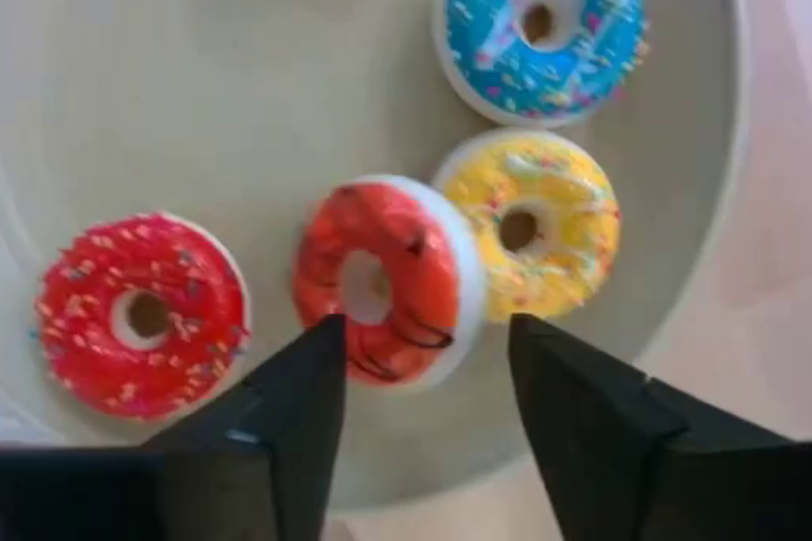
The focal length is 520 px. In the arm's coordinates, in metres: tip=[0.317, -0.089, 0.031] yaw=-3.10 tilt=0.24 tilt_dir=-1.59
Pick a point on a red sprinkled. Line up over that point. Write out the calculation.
Red sprinkled: pixel (141, 314)
Going straight down, the gripper lands at: (438, 345)
Gap right in the picture ≈ -0.071 m
Gap up in the picture ≈ 0.003 m
Picture right, in the arm's axes = (cos(yaw), sin(yaw)) = (cos(-3.10), sin(-3.10)) = (-0.999, -0.042)
Picture up, in the arm's axes = (-sin(yaw), cos(yaw)) = (0.042, -0.999)
Move = gap right · picture right + gap up · picture up = -0.071 · (-0.999, -0.042) + 0.003 · (0.042, -0.999) = (0.071, 0.000) m
Goal = tip + move = (0.317, -0.089) + (0.071, 0.000) = (0.388, -0.089) m
Distance to move = √(0.071² + 0.000²) = 0.071 m
Lined up to begin with (within 0.02 m)? 0.071 ≥ 0.02, so no
